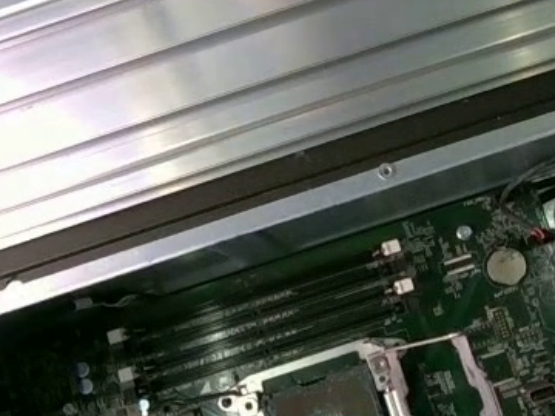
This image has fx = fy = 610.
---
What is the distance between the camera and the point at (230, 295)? 327 mm
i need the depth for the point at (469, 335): 305 mm
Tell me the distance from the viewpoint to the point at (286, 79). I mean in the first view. 372 mm
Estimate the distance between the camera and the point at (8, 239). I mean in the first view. 387 mm
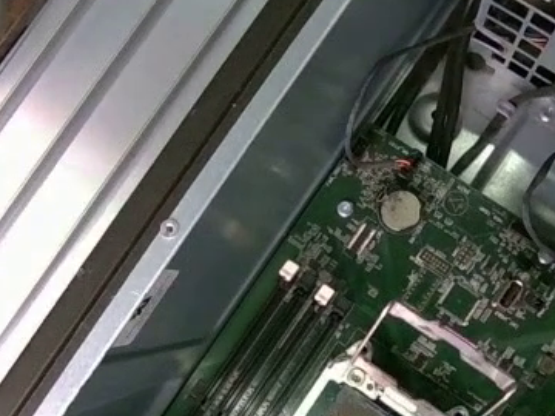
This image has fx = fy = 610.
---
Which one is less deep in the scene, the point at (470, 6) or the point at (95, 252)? The point at (95, 252)
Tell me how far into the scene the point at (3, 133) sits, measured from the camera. 375 mm
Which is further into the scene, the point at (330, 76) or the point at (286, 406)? The point at (286, 406)
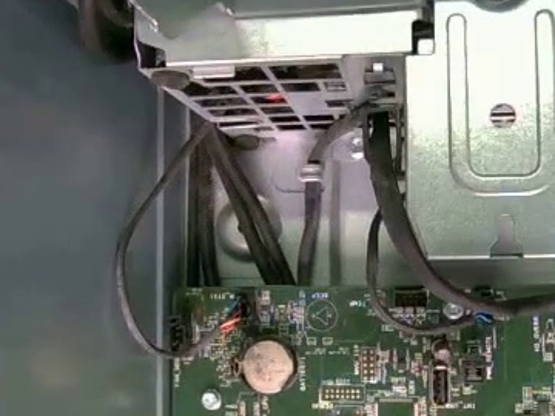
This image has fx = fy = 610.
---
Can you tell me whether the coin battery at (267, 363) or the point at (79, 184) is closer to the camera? The point at (79, 184)
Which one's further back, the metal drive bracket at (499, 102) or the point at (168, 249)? The point at (168, 249)
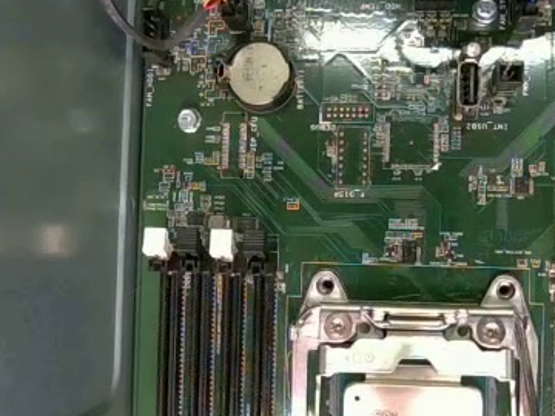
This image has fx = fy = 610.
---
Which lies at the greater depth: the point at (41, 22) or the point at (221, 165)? The point at (221, 165)
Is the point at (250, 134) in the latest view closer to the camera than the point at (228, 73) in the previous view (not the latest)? No
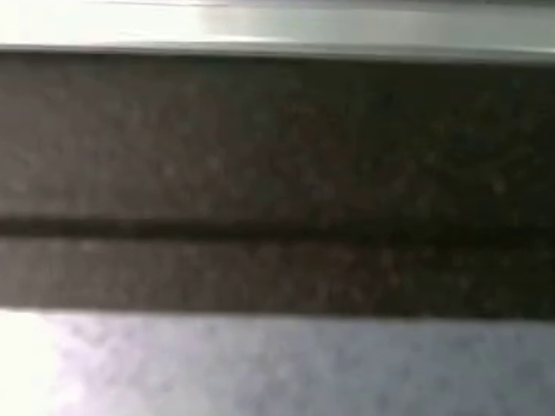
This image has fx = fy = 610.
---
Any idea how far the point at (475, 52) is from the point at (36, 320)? 178 mm
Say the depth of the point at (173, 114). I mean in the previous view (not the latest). 208 mm
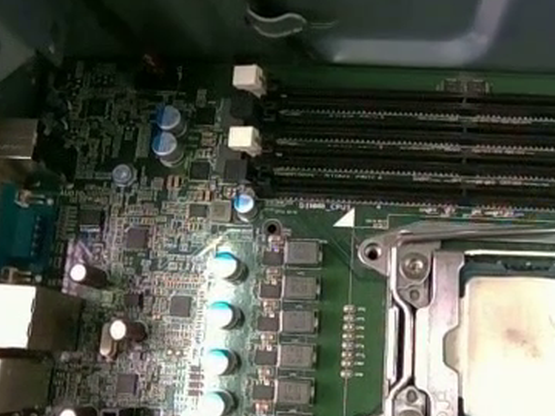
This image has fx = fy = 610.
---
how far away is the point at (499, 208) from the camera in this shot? 185 mm
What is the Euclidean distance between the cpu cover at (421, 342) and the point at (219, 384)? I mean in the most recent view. 62 mm
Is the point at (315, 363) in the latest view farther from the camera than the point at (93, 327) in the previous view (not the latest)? Yes
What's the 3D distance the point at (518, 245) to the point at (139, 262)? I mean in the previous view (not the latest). 40 mm
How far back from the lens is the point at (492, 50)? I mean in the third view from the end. 187 mm
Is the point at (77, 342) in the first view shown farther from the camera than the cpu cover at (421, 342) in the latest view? Yes
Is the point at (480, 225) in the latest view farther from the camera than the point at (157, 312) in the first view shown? No
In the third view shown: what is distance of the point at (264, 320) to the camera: 239 mm
